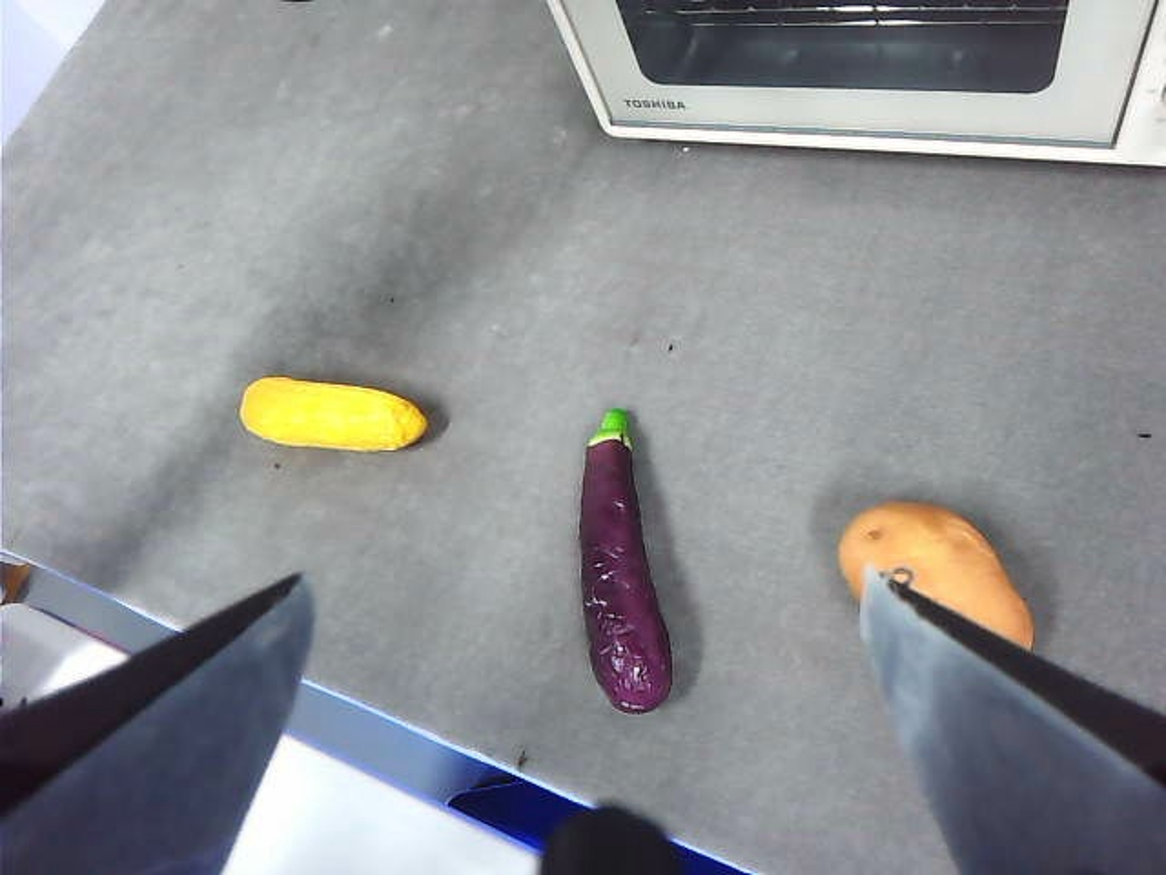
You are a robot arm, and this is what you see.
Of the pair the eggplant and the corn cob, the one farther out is the corn cob.
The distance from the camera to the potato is 35 centimeters.
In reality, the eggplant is 4 centimeters wide.
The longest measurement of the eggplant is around 15 centimeters.
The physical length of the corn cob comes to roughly 13 centimeters.
